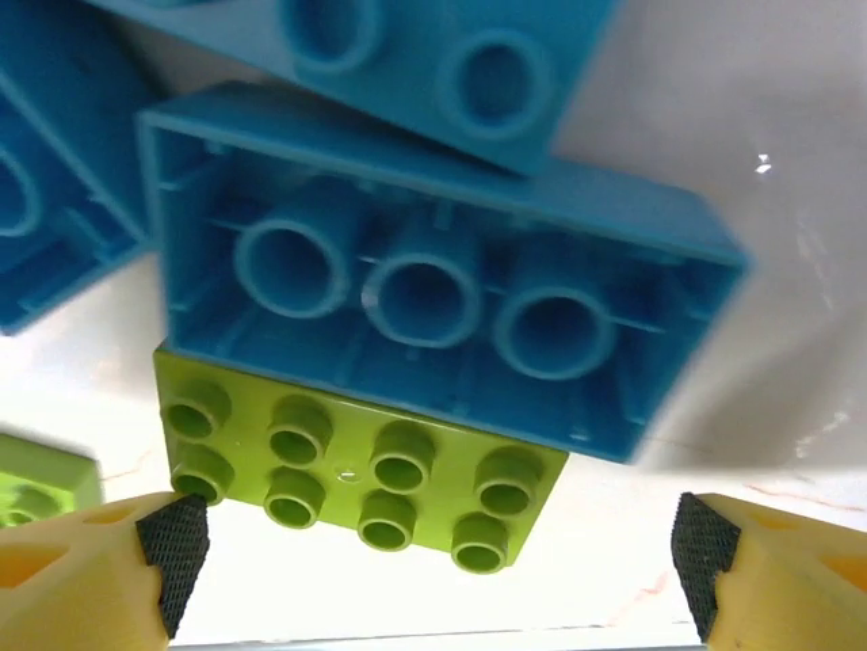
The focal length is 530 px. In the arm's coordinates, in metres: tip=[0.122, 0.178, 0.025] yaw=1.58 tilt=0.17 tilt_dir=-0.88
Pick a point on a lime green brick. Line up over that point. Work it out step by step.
Lime green brick: at (401, 478)
Going straight down, the gripper lands at: (439, 511)
Gap right in the picture ≈ -0.006 m
Gap up in the picture ≈ 0.010 m
Picture right, in the arm's axes = (cos(yaw), sin(yaw)) = (cos(1.58), sin(1.58)) = (-0.009, 1.000)
Picture up, in the arm's axes = (-sin(yaw), cos(yaw)) = (-1.000, -0.009)
Move = gap right × picture right + gap up × picture up = -0.006 × (-0.009, 1.000) + 0.010 × (-1.000, -0.009) = (-0.010, -0.006) m
New position = tip + move = (0.122, 0.178) + (-0.010, -0.006) = (0.112, 0.172) m
Distance to move = √((-0.010)² + (-0.006)²) = 0.012 m
Already lined up (within 0.02 m)? 0.012 < 0.02, so yes
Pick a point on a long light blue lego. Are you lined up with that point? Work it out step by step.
Long light blue lego: at (356, 261)
Going straight down, the gripper lands at: (439, 511)
Gap right in the picture ≈ -0.011 m
Gap up in the picture ≈ 0.050 m
Picture right, in the arm's axes = (cos(yaw), sin(yaw)) = (cos(1.58), sin(1.58)) = (-0.009, 1.000)
Picture up, in the arm's axes = (-sin(yaw), cos(yaw)) = (-1.000, -0.009)
Move = gap right × picture right + gap up × picture up = -0.011 × (-0.009, 1.000) + 0.050 × (-1.000, -0.009) = (-0.050, -0.011) m
New position = tip + move = (0.122, 0.178) + (-0.050, -0.011) = (0.072, 0.167) m
Distance to move = √((-0.050)² + (-0.011)²) = 0.051 m
Lined up (within 0.02 m)? 0.051 ≥ 0.02, so no
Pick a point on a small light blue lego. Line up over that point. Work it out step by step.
Small light blue lego: at (73, 223)
Going straight down, the gripper lands at: (439, 511)
Gap right in the picture ≈ -0.048 m
Gap up in the picture ≈ 0.053 m
Picture right, in the arm's axes = (cos(yaw), sin(yaw)) = (cos(1.58), sin(1.58)) = (-0.009, 1.000)
Picture up, in the arm's axes = (-sin(yaw), cos(yaw)) = (-1.000, -0.009)
Move = gap right × picture right + gap up × picture up = -0.048 × (-0.009, 1.000) + 0.053 × (-1.000, -0.009) = (-0.053, -0.048) m
New position = tip + move = (0.122, 0.178) + (-0.053, -0.048) = (0.069, 0.130) m
Distance to move = √((-0.053)² + (-0.048)²) = 0.072 m
Already lined up (within 0.02 m)? 0.072 ≥ 0.02, so no
